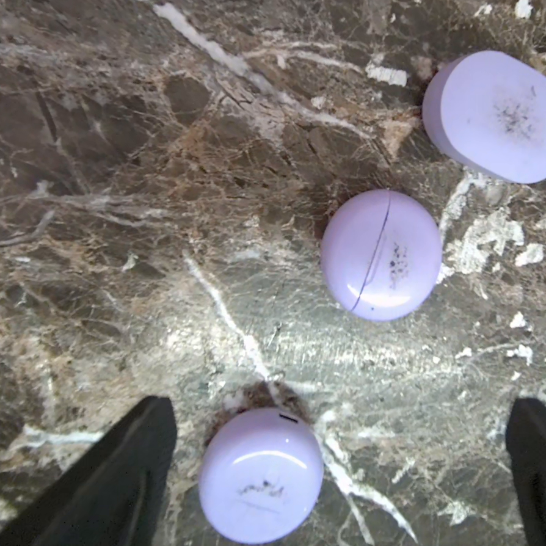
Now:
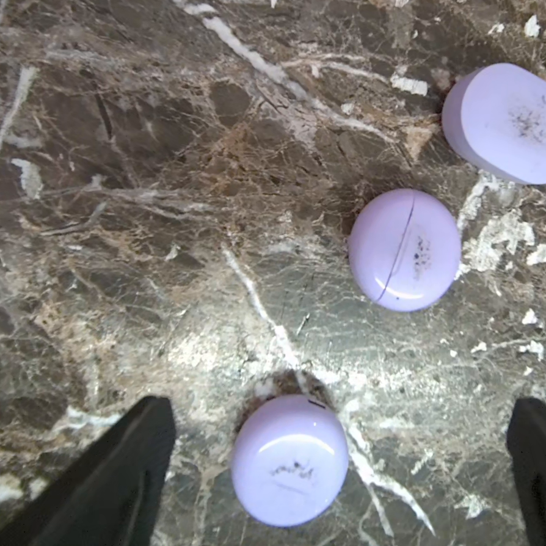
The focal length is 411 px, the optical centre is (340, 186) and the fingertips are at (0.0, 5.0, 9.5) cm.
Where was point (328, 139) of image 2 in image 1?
[298, 136]
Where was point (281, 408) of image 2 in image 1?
[252, 423]
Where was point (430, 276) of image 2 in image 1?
[407, 284]
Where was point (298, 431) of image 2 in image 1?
[268, 447]
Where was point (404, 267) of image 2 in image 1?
[379, 275]
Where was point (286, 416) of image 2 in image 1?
[256, 431]
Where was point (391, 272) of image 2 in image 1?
[365, 281]
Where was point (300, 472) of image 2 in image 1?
[270, 490]
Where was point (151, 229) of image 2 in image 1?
[105, 238]
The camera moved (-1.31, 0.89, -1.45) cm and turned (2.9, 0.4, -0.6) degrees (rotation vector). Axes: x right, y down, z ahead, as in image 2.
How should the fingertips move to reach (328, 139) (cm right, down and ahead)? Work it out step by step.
Match in image 1: (298, 136)
Lens distortion: small
Corrected for the turn = (298, 136) rotated by (-2.9, -0.4, 0.6) degrees = (296, 157)
Parallax in x = 296 − 328 = -32 px
Pixels from centre = 296 − 340 = -44 px
Depth = (focal length × move right − pixels from centre × move ahead) ÷ parallax = (411 × (-1.31) − (-44) × (-1.45)) ÷ (-32) = (-538.41 − 63.8) ÷ (-32) = -602.21 ÷ (-32) = 18.8 cm
Right of the camera ≈ -0.5 cm
Down from the camera ≈ -2.0 cm
Offset = (right, down, depth) − fingertips = (-0.5, -2.0, 18.8) − (0.0, 5.0, 9.5) = (-0.5, -7.0, 9.3) cm
Between the fingers? no
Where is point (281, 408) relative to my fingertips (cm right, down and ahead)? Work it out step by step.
Match in image 1: (252, 423)
Lens distortion: small
Corrected for the turn = (252, 423) rotated by (-2.9, -0.4, 0.6) degrees = (244, 451)
Parallax in y = 451 − 408 = 43 px
Pixels from centre = 451 − 186 = 265 px
Depth = (focal length × move down − pixels from centre × move ahead) ÷ parallax = (411 × 0.89 − 265 × (-1.45)) ÷ 43 = (365.79 − (-384.25)) ÷ 43 = 750.04 ÷ 43 = 17.4 cm
Right of the camera ≈ -2.5 cm
Down from the camera ≈ 8.8 cm
Offset = (right, down, depth) − fingertips = (-2.5, 8.8, 17.4) − (0.0, 5.0, 9.5) = (-2.5, 3.8, 7.9) cm
Between the fingers? no
